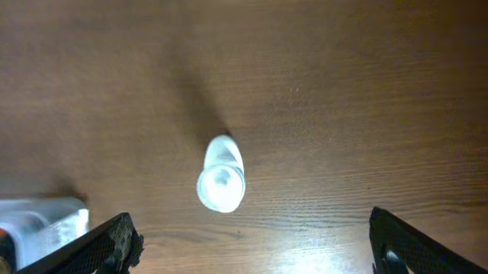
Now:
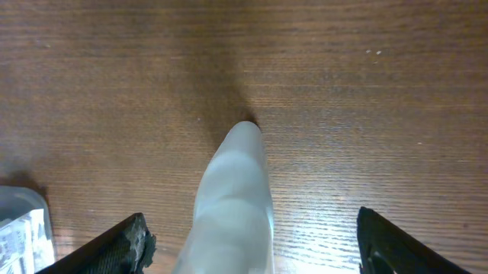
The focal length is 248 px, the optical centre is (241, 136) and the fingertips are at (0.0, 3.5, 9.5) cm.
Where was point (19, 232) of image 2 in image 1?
[66, 224]
